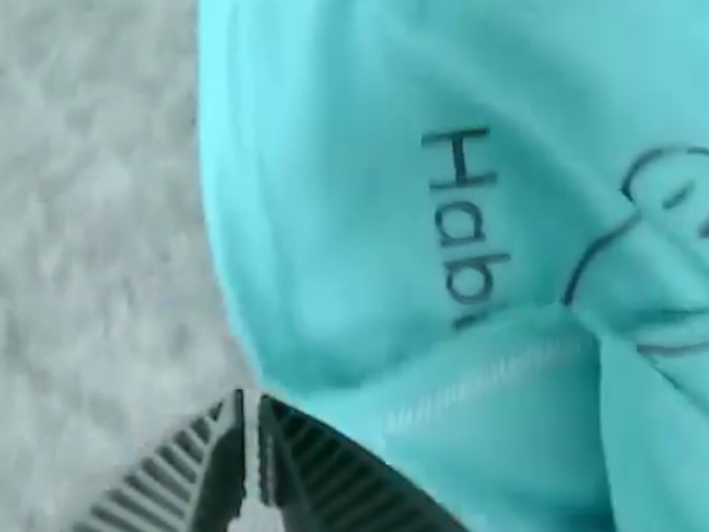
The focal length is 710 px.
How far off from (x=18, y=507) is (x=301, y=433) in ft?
0.438

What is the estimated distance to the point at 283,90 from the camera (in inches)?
6.95

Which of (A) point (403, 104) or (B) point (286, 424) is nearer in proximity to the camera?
(B) point (286, 424)

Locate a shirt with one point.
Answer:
[342, 211]

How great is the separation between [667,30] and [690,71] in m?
0.012

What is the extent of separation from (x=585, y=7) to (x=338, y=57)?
68 millimetres

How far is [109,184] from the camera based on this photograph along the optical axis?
0.661ft

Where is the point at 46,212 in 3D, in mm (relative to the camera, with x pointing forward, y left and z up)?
(201, 89, 16)

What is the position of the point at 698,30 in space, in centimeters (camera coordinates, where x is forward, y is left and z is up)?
(19.7, -8.9, 6.1)

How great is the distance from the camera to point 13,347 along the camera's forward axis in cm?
20.4

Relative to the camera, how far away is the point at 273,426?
12.4cm

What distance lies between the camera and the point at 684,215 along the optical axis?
19.0 cm

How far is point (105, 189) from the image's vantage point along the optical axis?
0.202 metres

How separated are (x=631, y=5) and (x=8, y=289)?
18.8cm

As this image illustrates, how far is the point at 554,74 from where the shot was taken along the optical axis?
0.634ft

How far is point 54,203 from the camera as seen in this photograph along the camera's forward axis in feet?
0.659
